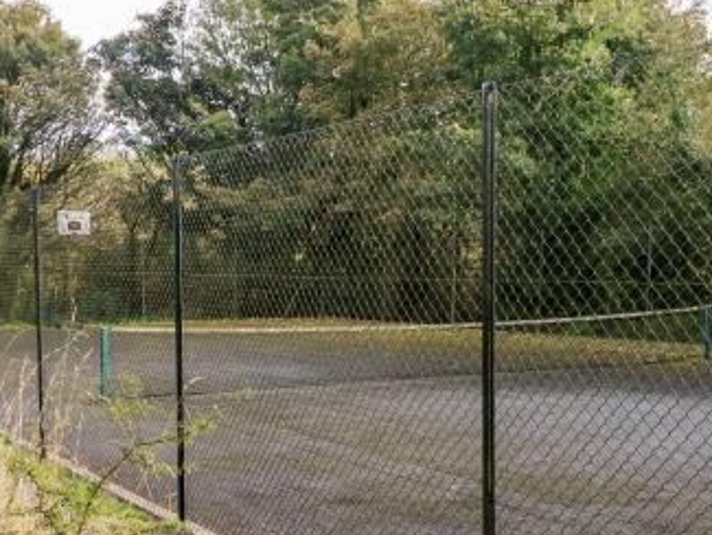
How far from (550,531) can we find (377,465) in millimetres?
2214

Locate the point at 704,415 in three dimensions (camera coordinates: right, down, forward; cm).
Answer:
(389, 171, 1142)

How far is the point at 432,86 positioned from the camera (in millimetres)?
24466

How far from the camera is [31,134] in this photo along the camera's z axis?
30.6m

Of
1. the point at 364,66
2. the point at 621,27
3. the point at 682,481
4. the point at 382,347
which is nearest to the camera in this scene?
the point at 682,481

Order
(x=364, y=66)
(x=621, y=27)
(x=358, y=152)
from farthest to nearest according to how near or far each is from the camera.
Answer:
(x=364, y=66)
(x=621, y=27)
(x=358, y=152)

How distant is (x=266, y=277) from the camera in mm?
8549

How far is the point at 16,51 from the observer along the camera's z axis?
97.7 ft

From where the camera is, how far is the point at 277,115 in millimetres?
27809

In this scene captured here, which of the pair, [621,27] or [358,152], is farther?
[621,27]

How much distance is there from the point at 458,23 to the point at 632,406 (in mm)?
11882

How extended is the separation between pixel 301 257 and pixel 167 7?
997 inches

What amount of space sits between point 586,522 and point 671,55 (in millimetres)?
3566

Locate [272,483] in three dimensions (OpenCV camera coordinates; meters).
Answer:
(-0.64, 1.67, 7.32)

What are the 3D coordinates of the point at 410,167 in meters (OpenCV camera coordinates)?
(0.46, -0.86, 8.89)

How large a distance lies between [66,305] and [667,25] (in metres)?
13.4

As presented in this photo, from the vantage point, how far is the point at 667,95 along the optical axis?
465 cm

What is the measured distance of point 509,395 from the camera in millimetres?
12564

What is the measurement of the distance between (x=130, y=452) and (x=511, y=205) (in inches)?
250

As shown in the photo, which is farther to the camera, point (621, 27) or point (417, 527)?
point (621, 27)

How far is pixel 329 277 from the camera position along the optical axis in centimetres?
856

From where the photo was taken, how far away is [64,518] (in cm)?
362

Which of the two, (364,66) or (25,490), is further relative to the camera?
(364,66)
